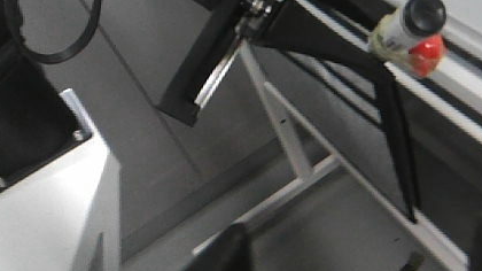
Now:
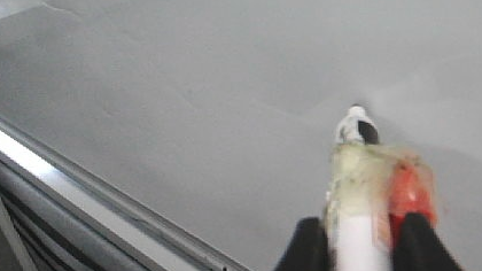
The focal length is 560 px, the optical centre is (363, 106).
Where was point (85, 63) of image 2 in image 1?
out of view
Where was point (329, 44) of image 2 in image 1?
out of view
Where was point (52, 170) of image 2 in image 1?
out of view
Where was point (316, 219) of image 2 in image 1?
on the gripper
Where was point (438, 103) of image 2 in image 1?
out of view
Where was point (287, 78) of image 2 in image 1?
out of view
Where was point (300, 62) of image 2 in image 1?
out of view
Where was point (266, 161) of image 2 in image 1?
out of view
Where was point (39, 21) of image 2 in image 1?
out of view
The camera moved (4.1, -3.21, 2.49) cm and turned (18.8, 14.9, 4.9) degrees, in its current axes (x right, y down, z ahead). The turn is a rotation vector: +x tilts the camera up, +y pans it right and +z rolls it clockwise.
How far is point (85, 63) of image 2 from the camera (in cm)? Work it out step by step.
In image 1: out of view, so can't triangulate
Estimated depth ≈ 35.6 cm
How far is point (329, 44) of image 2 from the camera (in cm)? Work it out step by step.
In image 1: out of view, so can't triangulate
Estimated depth ≈ 20.3 cm
